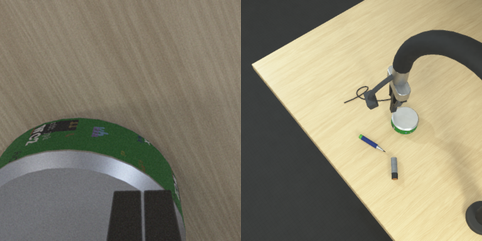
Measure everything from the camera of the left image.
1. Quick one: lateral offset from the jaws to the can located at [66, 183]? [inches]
Left by 1.0 inches
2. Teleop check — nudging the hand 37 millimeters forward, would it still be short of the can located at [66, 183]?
No
